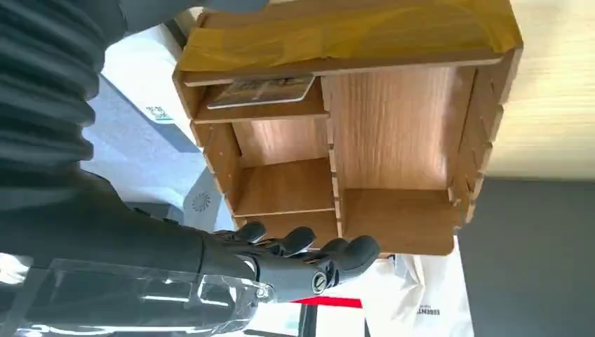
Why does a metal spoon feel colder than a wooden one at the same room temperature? Metal conducts heat away from your hand faster than wood does.
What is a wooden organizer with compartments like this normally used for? Storing and sorting small items
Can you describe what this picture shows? A black robotic hand is close to a wooden organizer with several open compartments, with a flat item on one of its shelves and a white bag nearby.
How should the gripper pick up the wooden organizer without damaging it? Grip it gently by a solid outer panel and keep it level so that nothing slides out.
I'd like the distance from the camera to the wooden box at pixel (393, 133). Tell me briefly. The wooden box at pixel (393, 133) sits about 25.0 centimetres away.
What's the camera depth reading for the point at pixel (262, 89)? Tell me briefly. The camera is 17.4 centimetres from the point at pixel (262, 89).
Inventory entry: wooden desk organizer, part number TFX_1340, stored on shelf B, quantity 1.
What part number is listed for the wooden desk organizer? TFX_1340
